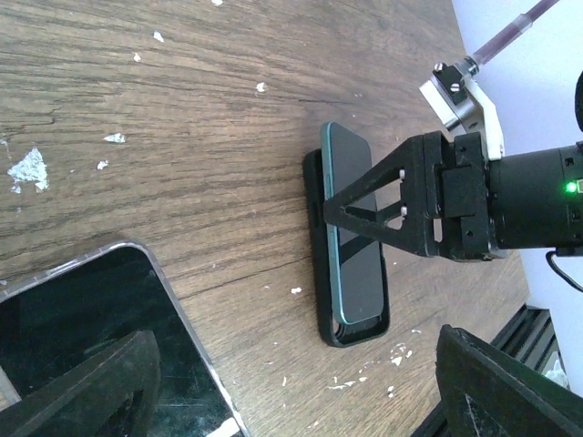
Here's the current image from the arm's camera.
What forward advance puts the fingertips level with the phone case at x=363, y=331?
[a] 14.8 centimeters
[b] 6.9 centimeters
a
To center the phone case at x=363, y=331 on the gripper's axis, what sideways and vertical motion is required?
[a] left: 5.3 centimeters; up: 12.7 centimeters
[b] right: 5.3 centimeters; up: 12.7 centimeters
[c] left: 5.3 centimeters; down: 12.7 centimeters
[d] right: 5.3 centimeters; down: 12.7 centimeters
d
